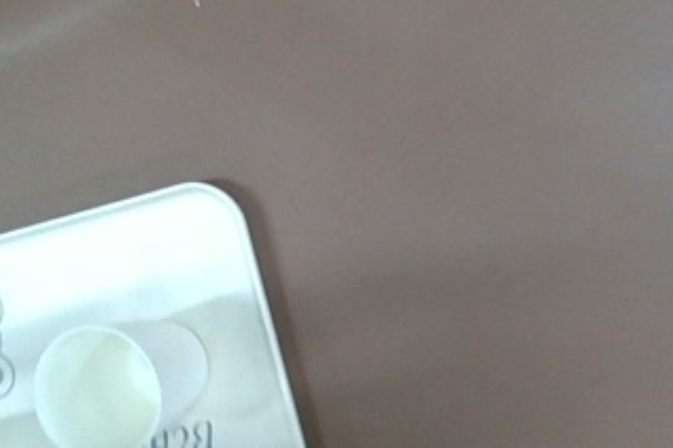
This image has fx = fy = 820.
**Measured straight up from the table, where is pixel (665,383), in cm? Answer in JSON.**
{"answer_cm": 0.0}

